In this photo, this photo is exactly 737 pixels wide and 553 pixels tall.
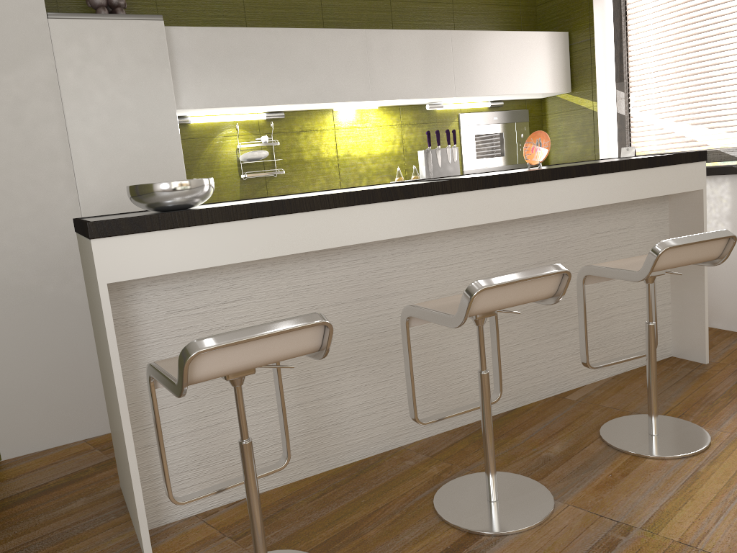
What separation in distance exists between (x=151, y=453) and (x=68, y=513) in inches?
21.1

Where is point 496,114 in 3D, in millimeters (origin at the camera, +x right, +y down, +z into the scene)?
(977, -1234, 4853)

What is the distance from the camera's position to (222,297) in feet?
7.76

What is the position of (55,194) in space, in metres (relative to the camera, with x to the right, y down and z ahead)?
(-1.51, -0.40, 3.09)

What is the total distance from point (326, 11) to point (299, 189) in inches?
45.6

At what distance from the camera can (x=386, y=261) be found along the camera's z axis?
2678mm

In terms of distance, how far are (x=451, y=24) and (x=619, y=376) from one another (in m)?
2.74

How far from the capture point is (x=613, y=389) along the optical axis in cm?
321

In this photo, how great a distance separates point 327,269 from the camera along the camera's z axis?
256 centimetres

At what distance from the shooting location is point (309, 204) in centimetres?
227

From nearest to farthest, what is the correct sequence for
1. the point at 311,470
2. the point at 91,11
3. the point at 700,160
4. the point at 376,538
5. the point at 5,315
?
the point at 376,538 → the point at 311,470 → the point at 5,315 → the point at 700,160 → the point at 91,11

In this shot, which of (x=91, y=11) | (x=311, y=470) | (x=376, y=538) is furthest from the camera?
(x=91, y=11)

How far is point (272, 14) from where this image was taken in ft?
13.1

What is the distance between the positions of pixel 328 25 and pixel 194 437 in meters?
2.89

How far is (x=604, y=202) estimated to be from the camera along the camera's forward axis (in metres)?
2.96

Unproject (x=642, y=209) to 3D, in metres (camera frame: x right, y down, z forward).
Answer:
(1.45, -0.36, 3.38)

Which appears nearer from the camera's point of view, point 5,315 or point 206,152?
point 5,315

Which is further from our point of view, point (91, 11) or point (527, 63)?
point (527, 63)

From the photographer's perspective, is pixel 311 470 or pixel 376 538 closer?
pixel 376 538

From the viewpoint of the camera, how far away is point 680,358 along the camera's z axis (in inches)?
141

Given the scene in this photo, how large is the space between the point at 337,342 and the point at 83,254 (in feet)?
3.35

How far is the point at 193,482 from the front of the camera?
2381 mm

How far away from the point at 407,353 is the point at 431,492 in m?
0.56
